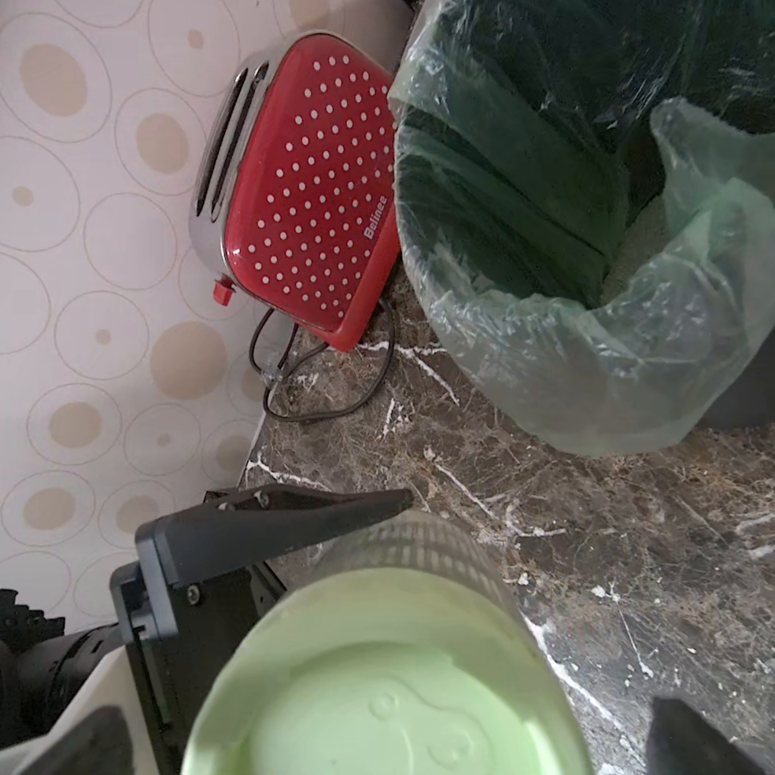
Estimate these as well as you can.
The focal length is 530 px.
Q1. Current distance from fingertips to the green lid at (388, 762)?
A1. Around 0.5cm.

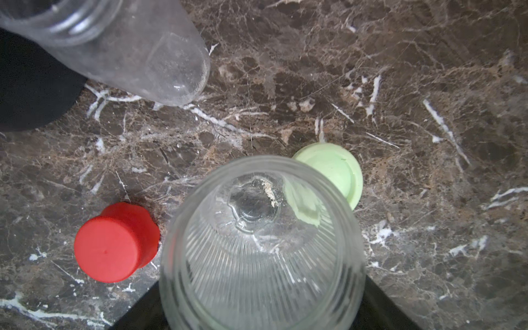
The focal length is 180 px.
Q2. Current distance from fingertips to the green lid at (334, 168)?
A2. Around 13.2cm.

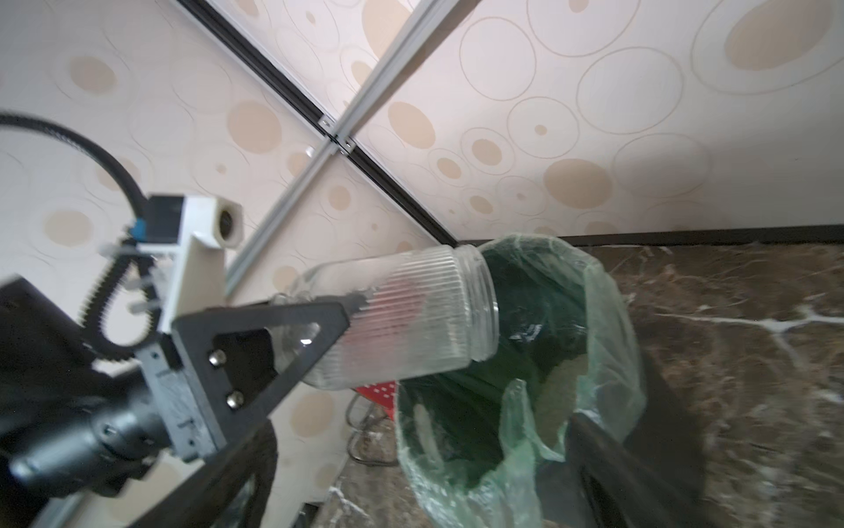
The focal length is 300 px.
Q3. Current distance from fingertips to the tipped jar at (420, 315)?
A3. Around 8.0cm.

